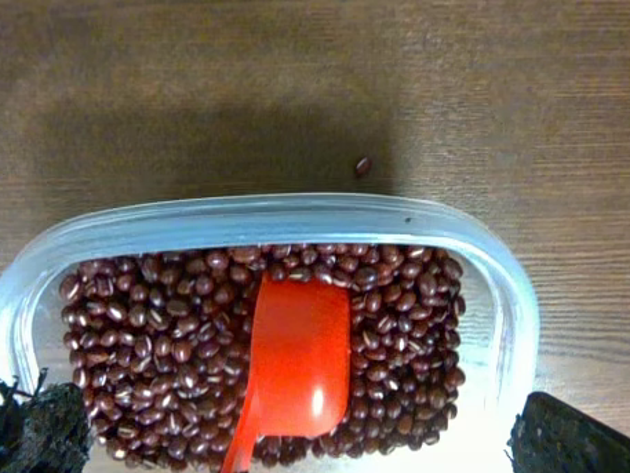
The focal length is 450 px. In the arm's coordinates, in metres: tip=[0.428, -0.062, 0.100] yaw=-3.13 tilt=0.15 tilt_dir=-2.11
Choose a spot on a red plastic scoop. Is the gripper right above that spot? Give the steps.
Red plastic scoop: at (298, 379)
Where the gripper would land: (296, 315)
Offset right in the picture ≈ 0.001 m
Offset up in the picture ≈ -0.018 m
Picture right, in the arm's axes = (cos(yaw), sin(yaw)) = (cos(-3.13), sin(-3.13)) = (-1.000, -0.012)
Picture up, in the arm's axes = (-sin(yaw), cos(yaw)) = (0.012, -1.000)
Move = offset right × picture right + offset up × picture up = 0.001 × (-1.000, -0.012) + (-0.018) × (0.012, -1.000) = (-0.001, 0.018) m
Target = tip + move = (0.428, -0.062) + (-0.001, 0.018) = (0.427, -0.044) m
Distance to move = √((-0.001)² + 0.018²) = 0.018 m
Lined up (within 0.02 m)? 0.018 < 0.02, so yes
